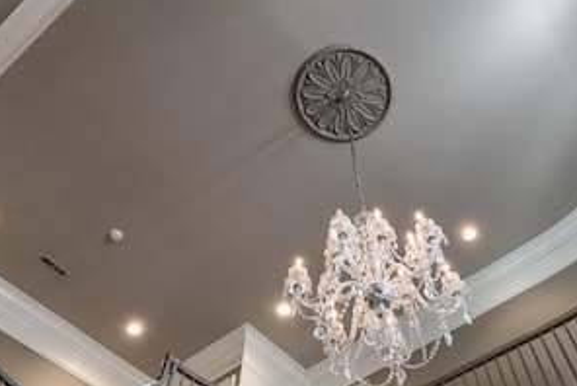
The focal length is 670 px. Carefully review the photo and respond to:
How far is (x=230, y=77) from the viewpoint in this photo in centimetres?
586

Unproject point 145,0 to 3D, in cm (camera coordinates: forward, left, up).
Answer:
(544, 111, 151)

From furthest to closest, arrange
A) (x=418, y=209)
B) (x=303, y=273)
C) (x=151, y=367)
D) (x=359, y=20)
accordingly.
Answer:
(x=151, y=367), (x=418, y=209), (x=359, y=20), (x=303, y=273)

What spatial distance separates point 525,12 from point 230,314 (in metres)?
4.28

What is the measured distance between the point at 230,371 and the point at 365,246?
3.24 m

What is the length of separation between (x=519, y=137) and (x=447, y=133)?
2.28ft

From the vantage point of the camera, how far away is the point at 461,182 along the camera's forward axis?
649 centimetres

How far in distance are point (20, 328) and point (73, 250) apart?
42.8 inches

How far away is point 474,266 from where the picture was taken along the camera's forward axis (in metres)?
7.11

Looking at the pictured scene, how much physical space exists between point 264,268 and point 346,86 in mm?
2219

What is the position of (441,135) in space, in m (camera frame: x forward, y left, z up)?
(6.23, -1.44, 0.54)

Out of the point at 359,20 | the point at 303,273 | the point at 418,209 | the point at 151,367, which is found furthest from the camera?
the point at 151,367

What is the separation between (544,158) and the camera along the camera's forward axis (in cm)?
633

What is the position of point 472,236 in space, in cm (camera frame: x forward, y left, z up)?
(687, -193, -46)

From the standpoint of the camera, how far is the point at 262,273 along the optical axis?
7100mm

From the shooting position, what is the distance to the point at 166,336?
7596 millimetres

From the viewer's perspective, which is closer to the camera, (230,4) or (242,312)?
(230,4)

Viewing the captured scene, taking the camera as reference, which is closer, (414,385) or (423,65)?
(423,65)

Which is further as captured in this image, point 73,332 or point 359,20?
point 73,332

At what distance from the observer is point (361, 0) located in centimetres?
549

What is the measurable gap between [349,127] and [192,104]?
4.66 ft

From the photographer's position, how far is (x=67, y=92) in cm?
589

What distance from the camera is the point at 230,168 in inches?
252
